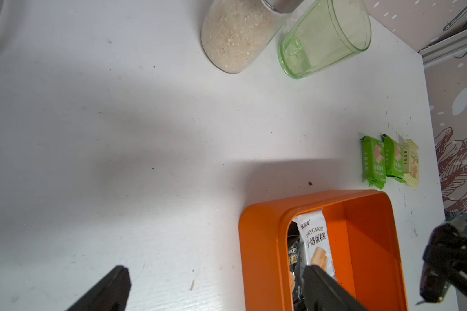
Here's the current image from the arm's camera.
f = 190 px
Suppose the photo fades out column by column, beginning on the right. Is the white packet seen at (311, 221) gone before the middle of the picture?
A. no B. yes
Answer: B. yes
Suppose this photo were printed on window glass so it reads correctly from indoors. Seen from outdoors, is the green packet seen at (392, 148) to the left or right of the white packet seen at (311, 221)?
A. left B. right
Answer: A. left
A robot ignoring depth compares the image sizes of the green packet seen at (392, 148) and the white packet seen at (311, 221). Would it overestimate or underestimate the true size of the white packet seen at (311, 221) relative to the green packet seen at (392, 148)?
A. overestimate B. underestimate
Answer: A. overestimate
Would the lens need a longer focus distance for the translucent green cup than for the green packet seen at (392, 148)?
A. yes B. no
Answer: B. no
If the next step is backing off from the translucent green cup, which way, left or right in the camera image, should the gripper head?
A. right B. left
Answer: B. left
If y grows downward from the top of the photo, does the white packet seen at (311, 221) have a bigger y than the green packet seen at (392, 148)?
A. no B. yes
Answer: B. yes
